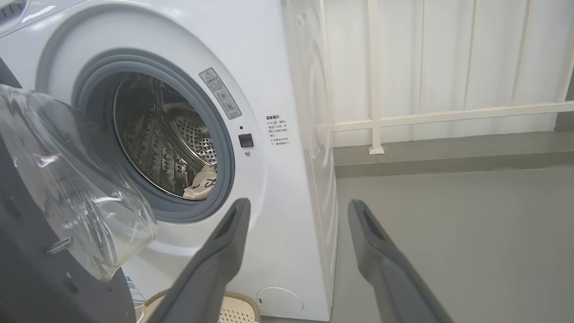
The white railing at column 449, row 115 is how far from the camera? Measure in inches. 48.0 inches.
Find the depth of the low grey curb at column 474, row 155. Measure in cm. 110.8 centimeters.
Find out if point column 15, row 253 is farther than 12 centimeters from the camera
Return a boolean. True
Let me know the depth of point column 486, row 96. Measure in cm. 118.4 centimeters.
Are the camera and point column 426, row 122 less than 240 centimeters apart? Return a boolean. True
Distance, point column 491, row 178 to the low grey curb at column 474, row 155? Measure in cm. 12.3 centimeters.
